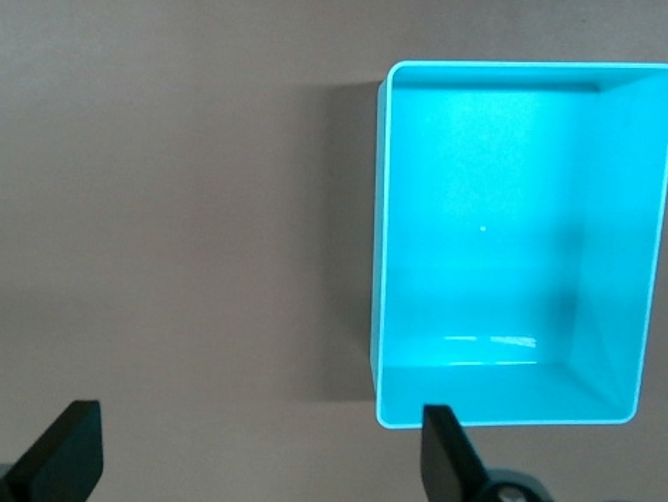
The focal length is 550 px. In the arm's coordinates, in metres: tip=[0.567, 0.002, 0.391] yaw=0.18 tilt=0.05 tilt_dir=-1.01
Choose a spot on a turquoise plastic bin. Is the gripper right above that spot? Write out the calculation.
Turquoise plastic bin: at (524, 416)
Where the gripper would land: (280, 212)
Gap right in the image ≈ 0.221 m
Gap up in the image ≈ -0.180 m
Image right, in the arm's axes = (cos(yaw), sin(yaw)) = (cos(0.18), sin(0.18)) = (0.984, 0.179)
Image up, in the arm's axes = (-sin(yaw), cos(yaw)) = (-0.179, 0.984)
Move = gap right × image right + gap up × image up = 0.221 × (0.984, 0.179) + (-0.180) × (-0.179, 0.984) = (0.250, -0.138) m
Target = tip + move = (0.567, 0.002) + (0.250, -0.138) = (0.817, -0.136) m
Distance to move = √(0.250² + (-0.138)²) = 0.286 m
Lined up (within 0.02 m)? 0.286 ≥ 0.02, so no
